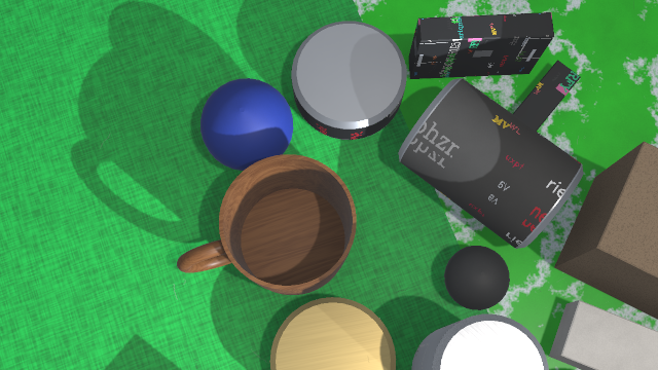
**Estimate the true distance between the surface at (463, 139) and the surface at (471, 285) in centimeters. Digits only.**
9.9

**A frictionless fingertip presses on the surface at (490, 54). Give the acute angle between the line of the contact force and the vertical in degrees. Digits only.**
90

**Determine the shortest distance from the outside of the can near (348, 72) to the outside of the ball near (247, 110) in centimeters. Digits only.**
0.9

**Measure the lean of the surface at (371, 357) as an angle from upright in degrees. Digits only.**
90

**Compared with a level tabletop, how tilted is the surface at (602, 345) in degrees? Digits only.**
0

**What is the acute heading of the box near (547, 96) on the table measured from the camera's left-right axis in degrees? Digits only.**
50

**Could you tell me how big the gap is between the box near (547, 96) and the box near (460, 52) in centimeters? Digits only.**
1.0

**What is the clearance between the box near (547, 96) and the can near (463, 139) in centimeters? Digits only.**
1.4

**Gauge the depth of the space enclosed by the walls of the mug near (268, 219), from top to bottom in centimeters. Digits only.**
7.2

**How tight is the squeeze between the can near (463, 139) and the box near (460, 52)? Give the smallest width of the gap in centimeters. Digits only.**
1.8

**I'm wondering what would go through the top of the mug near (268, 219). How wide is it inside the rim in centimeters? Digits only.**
8.4

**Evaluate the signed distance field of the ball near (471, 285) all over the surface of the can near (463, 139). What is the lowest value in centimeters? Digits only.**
1.0

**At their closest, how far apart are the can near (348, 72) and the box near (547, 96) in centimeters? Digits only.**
8.1

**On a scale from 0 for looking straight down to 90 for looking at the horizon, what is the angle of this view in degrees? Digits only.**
14

